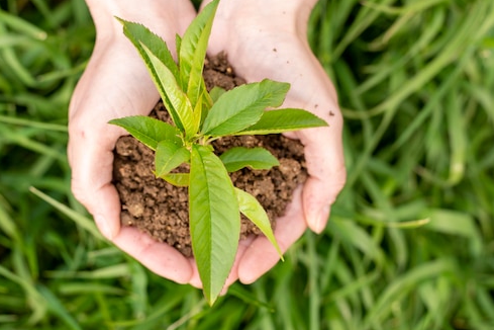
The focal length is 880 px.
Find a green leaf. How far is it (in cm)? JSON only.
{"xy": [211, 220], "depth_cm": 47.8}
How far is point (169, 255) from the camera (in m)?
0.581
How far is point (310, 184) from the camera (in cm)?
59.8
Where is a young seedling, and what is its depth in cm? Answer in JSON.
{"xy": [200, 134], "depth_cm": 51.2}
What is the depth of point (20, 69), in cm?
72.0
